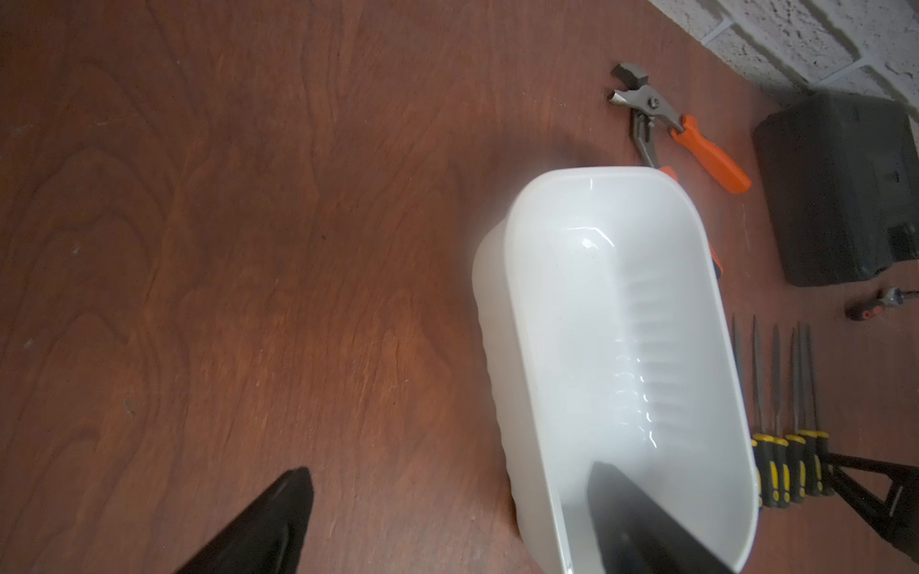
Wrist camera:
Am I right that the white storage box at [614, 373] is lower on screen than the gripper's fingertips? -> nope
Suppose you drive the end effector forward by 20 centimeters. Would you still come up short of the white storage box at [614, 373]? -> nope
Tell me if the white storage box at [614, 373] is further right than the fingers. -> yep
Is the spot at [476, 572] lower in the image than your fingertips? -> yep
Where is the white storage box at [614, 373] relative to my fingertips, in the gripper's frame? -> right: 13.0 centimeters; down: 8.9 centimeters; forward: 14.3 centimeters
